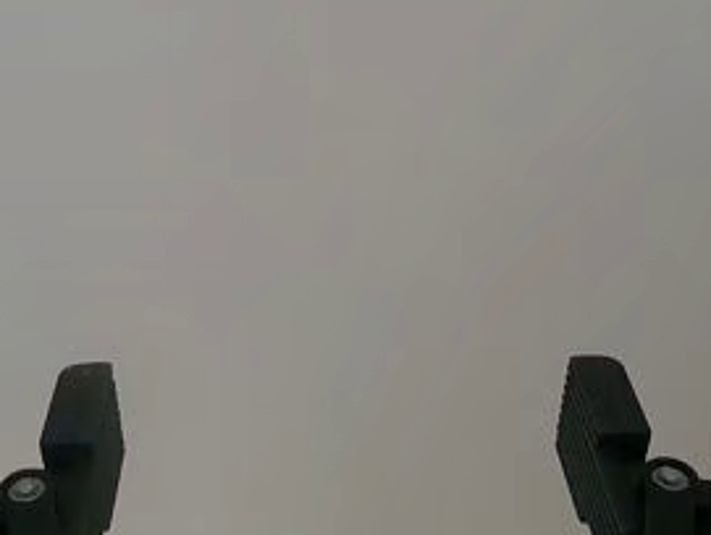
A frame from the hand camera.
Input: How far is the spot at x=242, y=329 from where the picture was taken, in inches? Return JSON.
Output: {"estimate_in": 18}
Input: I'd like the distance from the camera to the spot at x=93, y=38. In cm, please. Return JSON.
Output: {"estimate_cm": 43}
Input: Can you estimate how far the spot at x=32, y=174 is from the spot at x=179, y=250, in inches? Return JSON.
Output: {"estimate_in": 3}
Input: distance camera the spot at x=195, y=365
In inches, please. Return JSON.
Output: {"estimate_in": 18}
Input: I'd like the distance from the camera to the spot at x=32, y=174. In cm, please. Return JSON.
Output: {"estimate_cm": 45}
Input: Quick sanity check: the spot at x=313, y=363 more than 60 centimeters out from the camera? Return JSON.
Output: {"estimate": false}
